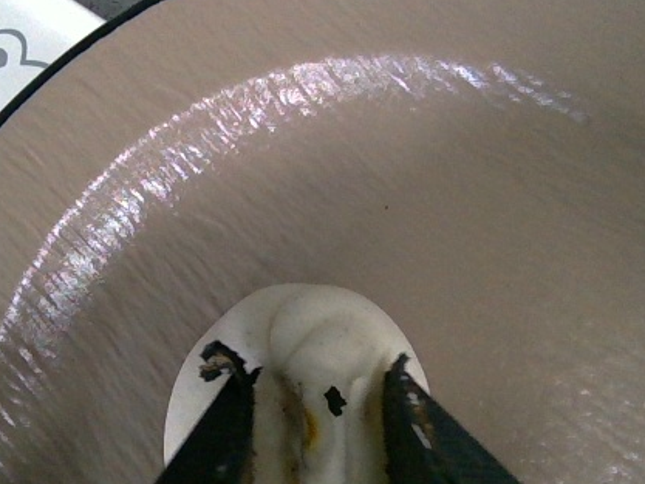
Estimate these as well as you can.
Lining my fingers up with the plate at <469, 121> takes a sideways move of 39 millimeters to the right.
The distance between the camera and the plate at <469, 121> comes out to 137 millimeters.
